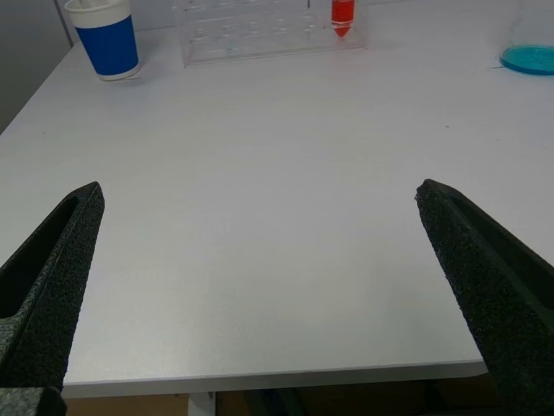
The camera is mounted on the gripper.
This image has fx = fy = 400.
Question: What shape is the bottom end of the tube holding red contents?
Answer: Pointed, like a cone

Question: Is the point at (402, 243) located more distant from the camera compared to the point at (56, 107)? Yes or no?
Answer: No.

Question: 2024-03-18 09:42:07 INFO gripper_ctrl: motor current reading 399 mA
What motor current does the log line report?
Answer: The log line reports a motor current of 399 mA.

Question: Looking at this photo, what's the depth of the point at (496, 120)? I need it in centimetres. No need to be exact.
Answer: 37 cm.

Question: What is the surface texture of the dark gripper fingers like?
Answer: Rough and grainy

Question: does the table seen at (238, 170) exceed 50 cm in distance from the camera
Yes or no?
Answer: No.

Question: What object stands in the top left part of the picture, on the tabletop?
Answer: It is a blue and white cup.

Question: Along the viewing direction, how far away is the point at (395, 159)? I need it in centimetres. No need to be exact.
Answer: 34 cm.

